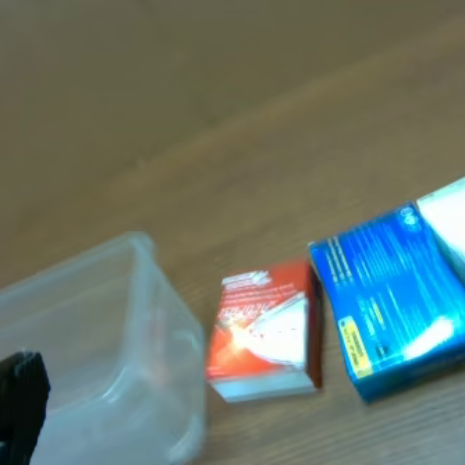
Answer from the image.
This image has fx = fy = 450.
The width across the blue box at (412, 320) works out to three inches.
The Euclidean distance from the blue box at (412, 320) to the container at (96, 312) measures ten inches.
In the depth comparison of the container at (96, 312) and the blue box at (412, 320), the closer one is the blue box.
